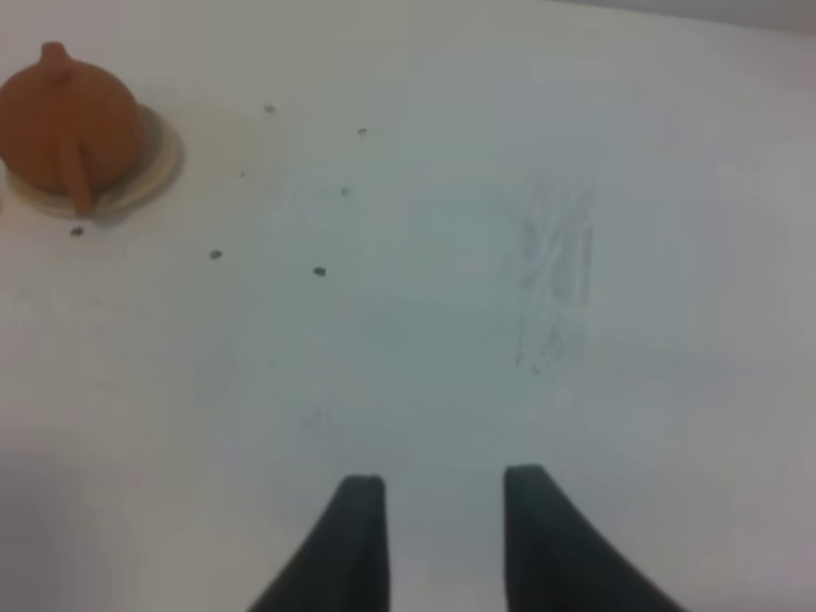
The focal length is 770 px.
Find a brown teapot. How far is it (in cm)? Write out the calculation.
Location: (72, 130)
Edges: (21, 177), (114, 76)
Size in the image = sqrt((114 - 21)**2 + (177 - 76)**2) = 137 px
Real size ~ 8.3 cm
Depth = focal length * real size / size in the image = 770 * 8.3 / 137 = 46.6 cm
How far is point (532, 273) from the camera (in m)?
0.469
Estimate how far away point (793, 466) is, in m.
0.401
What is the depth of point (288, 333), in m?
0.434
